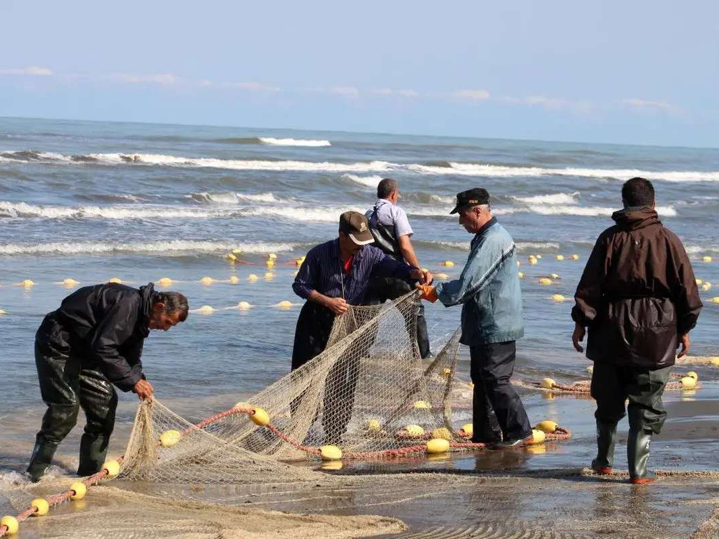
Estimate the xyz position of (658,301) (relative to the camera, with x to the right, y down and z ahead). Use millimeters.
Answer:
(1473, 156, 10262)

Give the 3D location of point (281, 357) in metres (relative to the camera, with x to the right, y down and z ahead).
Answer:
(-0.74, 0.84, 19.92)

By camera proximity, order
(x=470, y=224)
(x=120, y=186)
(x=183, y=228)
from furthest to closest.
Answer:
1. (x=120, y=186)
2. (x=183, y=228)
3. (x=470, y=224)

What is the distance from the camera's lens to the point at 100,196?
49.7m

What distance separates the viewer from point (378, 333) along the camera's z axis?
1365cm

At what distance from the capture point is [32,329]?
2077 cm

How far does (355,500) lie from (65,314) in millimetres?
1859

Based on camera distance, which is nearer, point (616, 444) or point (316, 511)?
point (316, 511)

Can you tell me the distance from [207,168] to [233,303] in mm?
43229

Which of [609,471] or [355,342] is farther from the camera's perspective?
[355,342]

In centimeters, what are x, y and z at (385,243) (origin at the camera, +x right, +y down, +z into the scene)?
(20, -20, 1648)

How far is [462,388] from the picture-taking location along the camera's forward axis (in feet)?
56.7

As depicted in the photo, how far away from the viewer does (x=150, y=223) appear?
140 feet

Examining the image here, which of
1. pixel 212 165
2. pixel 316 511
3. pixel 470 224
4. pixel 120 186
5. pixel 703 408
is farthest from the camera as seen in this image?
pixel 212 165

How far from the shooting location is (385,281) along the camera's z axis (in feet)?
51.5

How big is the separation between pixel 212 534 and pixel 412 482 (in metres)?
2.47

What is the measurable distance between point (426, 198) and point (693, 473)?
163ft

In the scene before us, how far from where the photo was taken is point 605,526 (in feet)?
29.3

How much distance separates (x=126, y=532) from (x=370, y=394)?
205 inches

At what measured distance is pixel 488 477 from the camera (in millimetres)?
11299

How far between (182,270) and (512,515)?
913 inches

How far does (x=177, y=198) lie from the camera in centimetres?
5249
